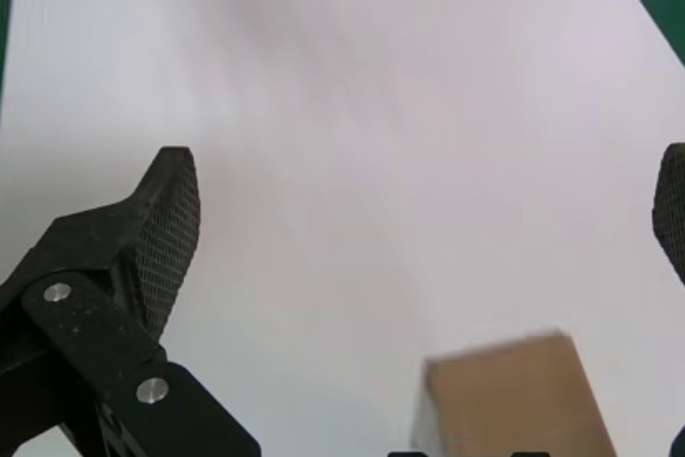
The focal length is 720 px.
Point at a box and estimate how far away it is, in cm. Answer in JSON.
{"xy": [505, 396], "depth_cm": 22.2}
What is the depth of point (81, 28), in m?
0.635
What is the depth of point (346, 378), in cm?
45.0
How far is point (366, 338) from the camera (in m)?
0.464
